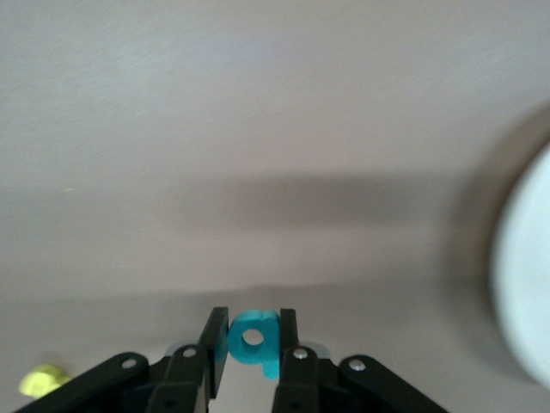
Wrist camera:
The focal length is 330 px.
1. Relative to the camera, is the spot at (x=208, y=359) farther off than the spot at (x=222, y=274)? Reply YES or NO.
NO
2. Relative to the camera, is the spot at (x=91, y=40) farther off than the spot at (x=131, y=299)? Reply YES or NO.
NO
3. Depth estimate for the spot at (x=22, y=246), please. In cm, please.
approx. 18.9cm
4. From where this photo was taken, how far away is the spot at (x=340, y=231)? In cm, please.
approx. 19.7cm
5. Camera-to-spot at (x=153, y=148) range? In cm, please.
approx. 18.1cm
